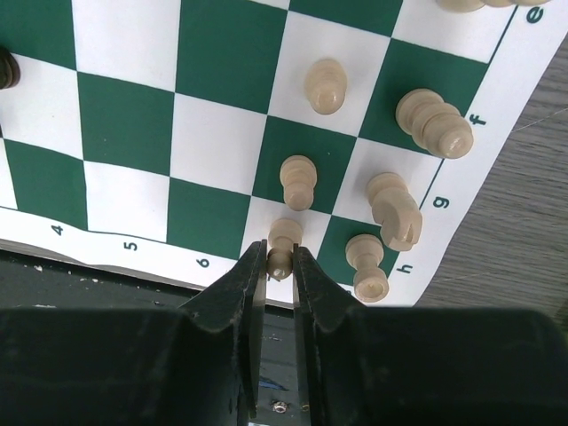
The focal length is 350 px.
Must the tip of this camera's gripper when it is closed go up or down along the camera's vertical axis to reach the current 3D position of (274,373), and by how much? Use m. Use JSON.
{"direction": "down", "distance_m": 0.083}

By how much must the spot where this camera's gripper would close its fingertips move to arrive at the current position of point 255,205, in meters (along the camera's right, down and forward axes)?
(-0.011, -0.021, 0.008)

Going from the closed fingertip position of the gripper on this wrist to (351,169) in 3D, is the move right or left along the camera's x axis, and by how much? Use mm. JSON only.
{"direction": "right", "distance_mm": 30}

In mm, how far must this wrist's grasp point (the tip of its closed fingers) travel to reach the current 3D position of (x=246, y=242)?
25

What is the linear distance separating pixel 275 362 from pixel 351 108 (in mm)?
157

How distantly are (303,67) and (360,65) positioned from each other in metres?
0.021

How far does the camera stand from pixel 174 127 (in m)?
0.142

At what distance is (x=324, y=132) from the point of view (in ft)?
0.455

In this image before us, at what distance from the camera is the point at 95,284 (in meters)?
0.191

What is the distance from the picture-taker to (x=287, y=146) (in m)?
0.143

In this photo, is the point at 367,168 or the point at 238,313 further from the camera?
the point at 367,168

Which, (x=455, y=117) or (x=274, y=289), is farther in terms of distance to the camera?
(x=274, y=289)

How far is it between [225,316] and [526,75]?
5.20 inches

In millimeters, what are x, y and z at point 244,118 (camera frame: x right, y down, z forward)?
(-16, -37, 138)

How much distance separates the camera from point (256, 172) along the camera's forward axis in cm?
14.9

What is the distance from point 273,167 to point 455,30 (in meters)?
0.082

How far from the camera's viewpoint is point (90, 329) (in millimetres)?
33

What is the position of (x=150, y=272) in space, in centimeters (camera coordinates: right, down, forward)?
(-7.1, 3.1, 18.1)

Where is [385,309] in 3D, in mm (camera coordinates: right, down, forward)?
(10, 10, 35)

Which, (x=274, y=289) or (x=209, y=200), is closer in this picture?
(x=209, y=200)

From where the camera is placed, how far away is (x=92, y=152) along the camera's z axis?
0.149 meters

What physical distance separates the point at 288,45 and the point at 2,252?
18.5 cm

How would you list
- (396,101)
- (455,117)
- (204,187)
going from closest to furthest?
(455,117) < (396,101) < (204,187)

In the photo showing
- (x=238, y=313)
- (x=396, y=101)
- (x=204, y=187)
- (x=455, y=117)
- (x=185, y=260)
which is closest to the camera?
(x=238, y=313)

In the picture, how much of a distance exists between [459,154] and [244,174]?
8.5cm

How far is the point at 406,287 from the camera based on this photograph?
0.175 meters

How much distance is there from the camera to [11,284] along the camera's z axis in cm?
19.5
